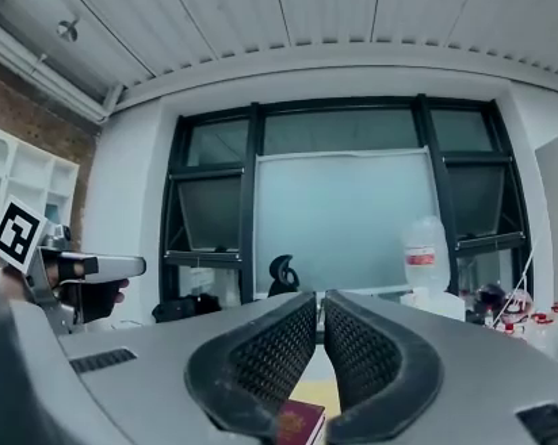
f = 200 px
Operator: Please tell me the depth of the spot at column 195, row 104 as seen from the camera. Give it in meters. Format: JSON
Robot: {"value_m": 1.88}
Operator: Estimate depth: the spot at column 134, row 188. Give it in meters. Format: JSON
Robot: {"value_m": 1.81}
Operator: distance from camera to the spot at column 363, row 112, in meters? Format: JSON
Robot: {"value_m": 1.70}
